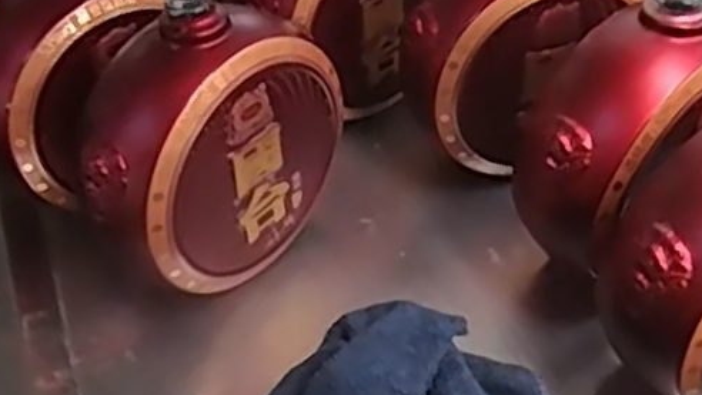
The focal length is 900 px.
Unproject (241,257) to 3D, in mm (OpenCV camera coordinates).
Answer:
(-55, 30, 455)

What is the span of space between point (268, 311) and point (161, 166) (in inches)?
5.01

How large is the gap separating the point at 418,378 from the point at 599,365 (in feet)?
0.378

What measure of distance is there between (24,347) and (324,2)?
235 millimetres

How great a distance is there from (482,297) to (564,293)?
44 millimetres

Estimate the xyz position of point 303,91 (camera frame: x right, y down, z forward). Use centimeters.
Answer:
(-2.3, -5.1, 43.7)

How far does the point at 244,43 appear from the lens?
15.79 inches

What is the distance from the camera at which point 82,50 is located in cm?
44.6

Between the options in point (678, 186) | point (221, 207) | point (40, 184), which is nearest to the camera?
point (678, 186)

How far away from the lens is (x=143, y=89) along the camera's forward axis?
405 mm

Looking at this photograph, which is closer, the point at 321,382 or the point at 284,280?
the point at 321,382

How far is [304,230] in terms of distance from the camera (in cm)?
49.8

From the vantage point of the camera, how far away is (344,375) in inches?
14.02

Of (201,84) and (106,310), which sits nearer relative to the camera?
(201,84)

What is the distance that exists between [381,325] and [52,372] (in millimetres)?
171

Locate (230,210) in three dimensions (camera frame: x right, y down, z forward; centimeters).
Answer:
(-5.7, 0.6, 42.9)

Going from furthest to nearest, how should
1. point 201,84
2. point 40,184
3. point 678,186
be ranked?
point 40,184 > point 201,84 > point 678,186

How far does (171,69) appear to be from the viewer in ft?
1.305

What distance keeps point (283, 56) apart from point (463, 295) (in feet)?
0.525

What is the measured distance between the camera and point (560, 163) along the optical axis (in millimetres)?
386

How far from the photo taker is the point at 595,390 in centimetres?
41.6

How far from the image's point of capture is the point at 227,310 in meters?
0.480
